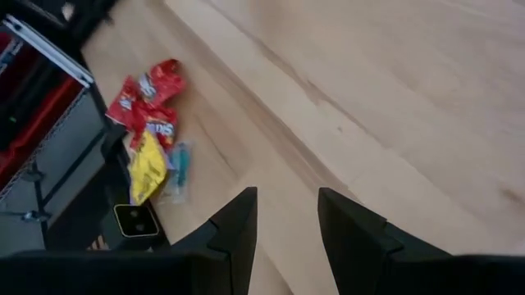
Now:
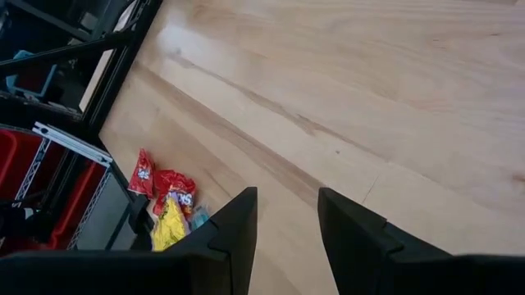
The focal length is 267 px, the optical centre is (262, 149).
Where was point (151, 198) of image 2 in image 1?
[129, 130]
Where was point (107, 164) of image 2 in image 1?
[87, 83]
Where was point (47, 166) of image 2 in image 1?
[15, 72]
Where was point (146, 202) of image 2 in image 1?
[123, 134]
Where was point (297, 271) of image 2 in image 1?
[268, 234]
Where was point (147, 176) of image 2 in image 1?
[129, 106]
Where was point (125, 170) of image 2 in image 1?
[105, 94]
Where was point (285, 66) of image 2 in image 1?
[306, 25]
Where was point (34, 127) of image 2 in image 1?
[5, 20]
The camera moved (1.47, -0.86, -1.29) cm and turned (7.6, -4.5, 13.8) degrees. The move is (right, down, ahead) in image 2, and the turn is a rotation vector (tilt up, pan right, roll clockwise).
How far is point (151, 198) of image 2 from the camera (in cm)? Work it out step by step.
In image 1: (129, 130)
Lens distortion: small
With the camera's turn undone = (129, 130) rotated by (-7.6, 4.5, -13.8) degrees = (157, 194)
Shift in x = 157 - 151 = 6 px, too small to triangulate
Depth ≈ 39.4 cm
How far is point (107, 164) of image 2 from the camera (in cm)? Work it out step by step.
In image 1: (87, 83)
Lens distortion: small
With the camera's turn undone = (87, 83) rotated by (-7.6, 4.5, -13.8) degrees = (112, 160)
Shift in x = 112 - 107 = 5 px, too small to triangulate
Depth ≈ 51.1 cm
